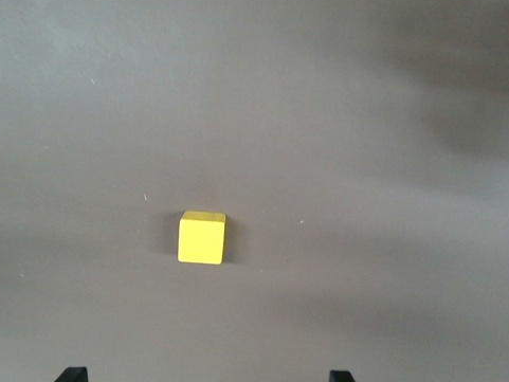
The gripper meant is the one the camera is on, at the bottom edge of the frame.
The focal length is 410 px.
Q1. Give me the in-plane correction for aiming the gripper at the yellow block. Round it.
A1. left by 3 centimeters, then up by 3 centimeters

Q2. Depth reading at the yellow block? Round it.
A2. approx. 45 centimeters

